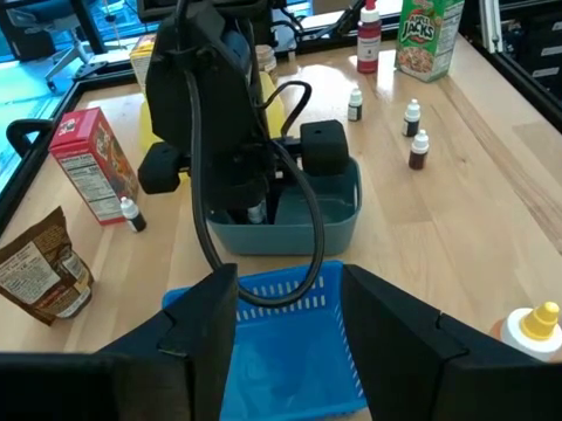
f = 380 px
To grab the brown packet at <34, 270> from the side while staying clear of the small bottle at <130, 211>, approach from its left or right side, camera's view?
left
In a 1x2 grid whose cells are indexed by decreasing x, which cell contains the red carton at <87, 152>, column 1 or column 0?
column 1
When the brown packet at <34, 270> is pulled away from the small bottle at <130, 211>, which side of the brown packet at <34, 270> goes first, left or right?
left
Looking at this photo directly, which side of the picture is the red carton at <87, 152> on, left or right?
left
